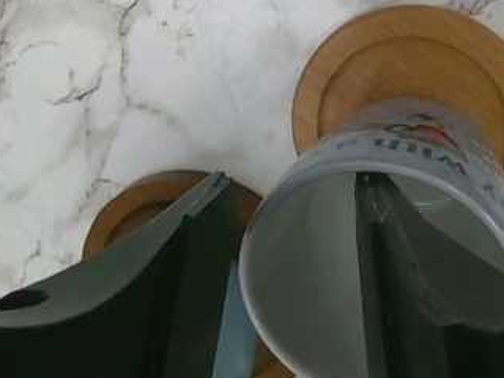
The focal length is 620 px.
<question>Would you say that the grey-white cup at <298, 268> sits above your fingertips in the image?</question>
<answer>No.</answer>
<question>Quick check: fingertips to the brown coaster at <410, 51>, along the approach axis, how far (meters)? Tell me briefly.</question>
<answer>0.073 m or so.</answer>
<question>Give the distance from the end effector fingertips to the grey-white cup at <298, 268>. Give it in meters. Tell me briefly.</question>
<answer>0.030 m.</answer>
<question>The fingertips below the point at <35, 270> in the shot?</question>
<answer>No.</answer>
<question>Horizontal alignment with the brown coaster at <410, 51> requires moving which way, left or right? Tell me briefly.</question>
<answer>Right!</answer>
